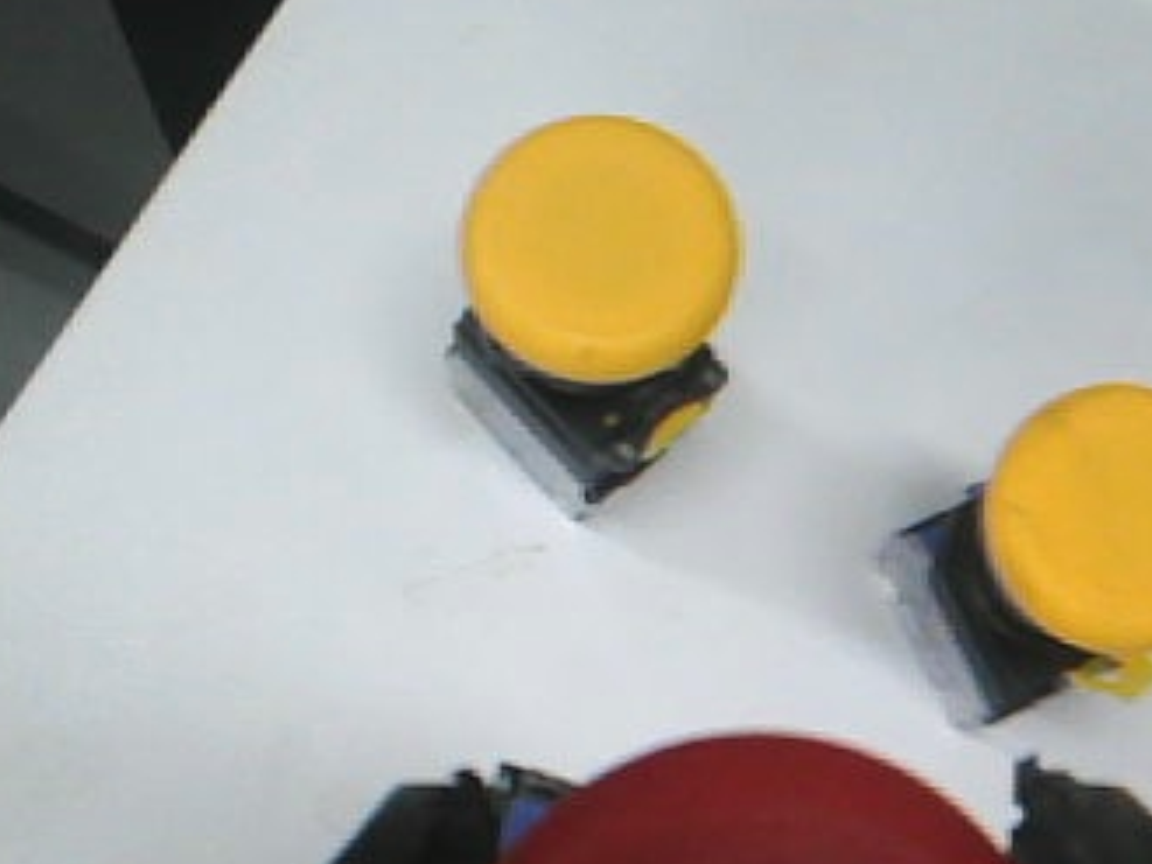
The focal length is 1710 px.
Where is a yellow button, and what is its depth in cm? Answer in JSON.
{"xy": [604, 232], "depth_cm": 23.1}
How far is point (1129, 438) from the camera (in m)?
0.235
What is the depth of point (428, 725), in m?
0.285
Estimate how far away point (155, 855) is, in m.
0.274
